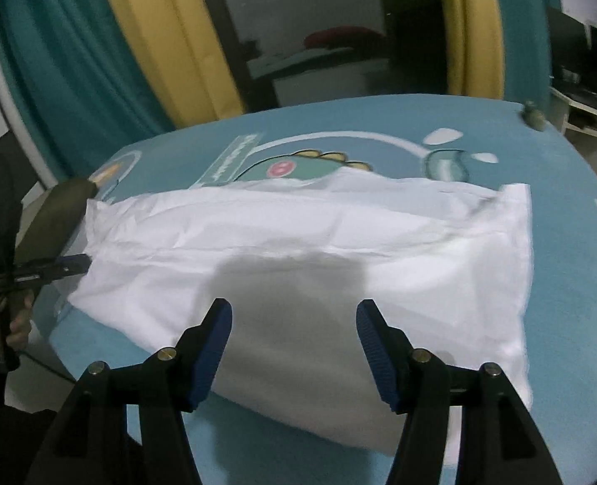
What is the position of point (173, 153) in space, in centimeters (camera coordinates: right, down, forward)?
(-26.7, -19.1, 48.5)

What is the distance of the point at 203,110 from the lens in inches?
24.05

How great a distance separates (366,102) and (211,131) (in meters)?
0.335

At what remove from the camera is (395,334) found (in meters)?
0.085

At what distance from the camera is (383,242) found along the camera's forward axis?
0.588 ft

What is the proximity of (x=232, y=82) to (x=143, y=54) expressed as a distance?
285 millimetres

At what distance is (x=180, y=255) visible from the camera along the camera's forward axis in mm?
208

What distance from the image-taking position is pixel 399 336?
0.276ft

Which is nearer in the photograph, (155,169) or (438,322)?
(438,322)

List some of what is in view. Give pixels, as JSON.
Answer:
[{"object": "olive pillow", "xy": [59, 222]}, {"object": "dark window", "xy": [317, 34]}]

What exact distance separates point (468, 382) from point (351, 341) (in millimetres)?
82

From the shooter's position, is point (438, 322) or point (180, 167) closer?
point (438, 322)

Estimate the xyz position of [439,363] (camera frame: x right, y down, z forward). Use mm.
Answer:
(45, 39, 67)

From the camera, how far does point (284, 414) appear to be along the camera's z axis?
0.122 meters

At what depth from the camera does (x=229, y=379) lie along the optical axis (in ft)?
0.453

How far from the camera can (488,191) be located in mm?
194

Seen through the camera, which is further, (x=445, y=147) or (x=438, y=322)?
(x=445, y=147)

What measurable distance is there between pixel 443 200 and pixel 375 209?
0.068 meters
